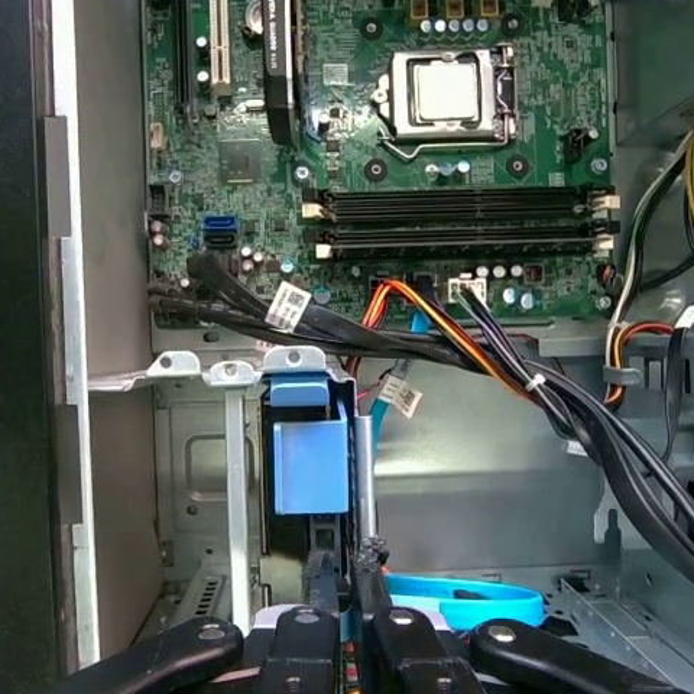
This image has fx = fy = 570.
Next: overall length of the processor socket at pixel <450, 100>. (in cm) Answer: 7.4 centimeters.
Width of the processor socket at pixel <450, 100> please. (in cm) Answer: 5.0 centimeters.
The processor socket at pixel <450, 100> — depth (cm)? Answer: 29.7 centimeters.
